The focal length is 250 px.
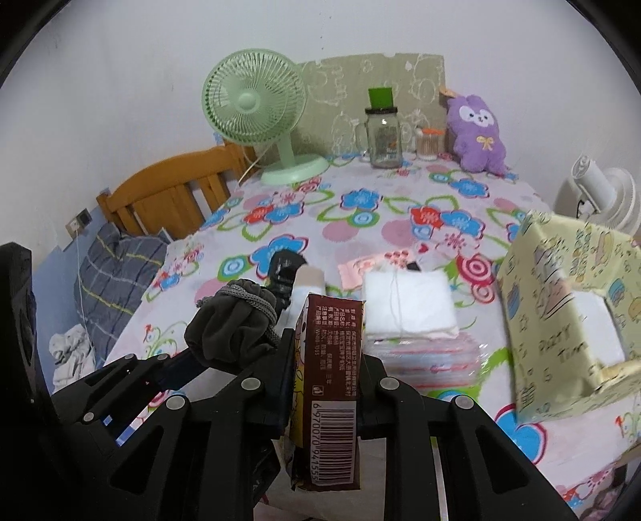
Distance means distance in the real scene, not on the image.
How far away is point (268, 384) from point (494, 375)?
0.624 feet

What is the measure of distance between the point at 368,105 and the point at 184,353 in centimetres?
65.1

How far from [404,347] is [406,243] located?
160mm

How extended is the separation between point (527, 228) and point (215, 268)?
380 mm

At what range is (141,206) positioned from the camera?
2.791ft

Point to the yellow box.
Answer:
[561,320]

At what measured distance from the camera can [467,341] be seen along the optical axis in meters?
0.178

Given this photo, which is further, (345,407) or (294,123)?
(294,123)

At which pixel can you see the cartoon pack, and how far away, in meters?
[329, 384], 0.072 meters

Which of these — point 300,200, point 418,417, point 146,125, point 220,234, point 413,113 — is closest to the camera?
point 418,417

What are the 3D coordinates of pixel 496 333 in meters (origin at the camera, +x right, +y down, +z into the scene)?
(0.168, 0.055, 0.185)

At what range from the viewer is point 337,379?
0.073 metres

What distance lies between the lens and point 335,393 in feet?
0.233

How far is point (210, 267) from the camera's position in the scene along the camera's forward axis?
347mm

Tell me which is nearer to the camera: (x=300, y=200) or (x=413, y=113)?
(x=300, y=200)

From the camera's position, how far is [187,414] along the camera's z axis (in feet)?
0.198

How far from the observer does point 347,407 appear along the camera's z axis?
69mm

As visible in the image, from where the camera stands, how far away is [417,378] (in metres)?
0.167

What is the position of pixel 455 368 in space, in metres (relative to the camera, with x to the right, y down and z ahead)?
(0.104, 0.071, 0.157)
